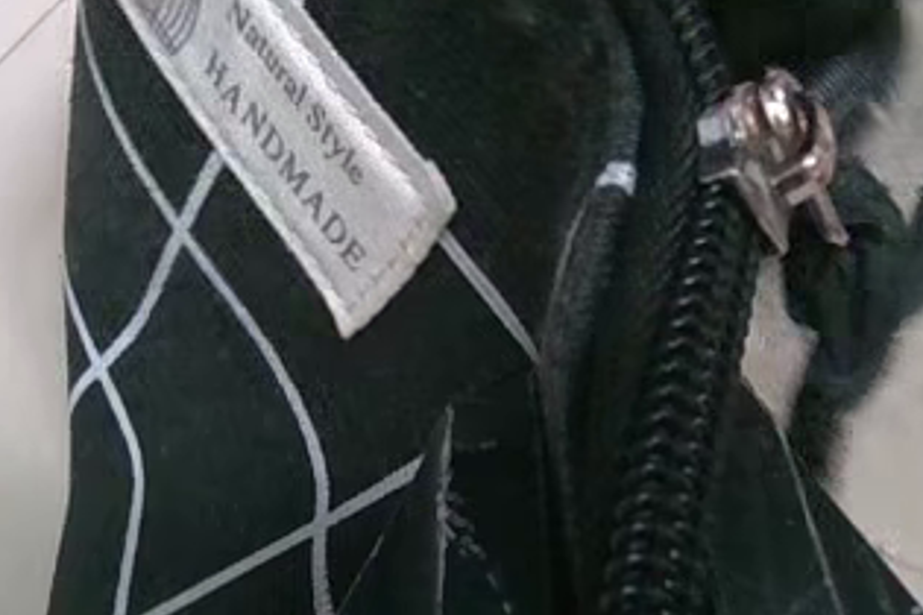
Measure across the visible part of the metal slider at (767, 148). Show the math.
True size ≈ 1.1 cm
Edges: (760, 81), (778, 250)
Size in the image = √((778 − 760)² + (250 − 81)²) = 170 px
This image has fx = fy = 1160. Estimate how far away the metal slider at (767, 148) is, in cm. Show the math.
Distance from the camera = focal length × true size / size in the image = 1160 × 1.1 / 170 = 7.5 cm
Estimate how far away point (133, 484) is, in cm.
14.5
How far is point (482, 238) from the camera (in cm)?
10.0
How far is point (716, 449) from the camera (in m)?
0.07
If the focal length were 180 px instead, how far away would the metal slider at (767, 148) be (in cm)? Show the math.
Distance from the camera = focal length × true size / size in the image = 180 × 1.1 / 170 = 1.2 cm
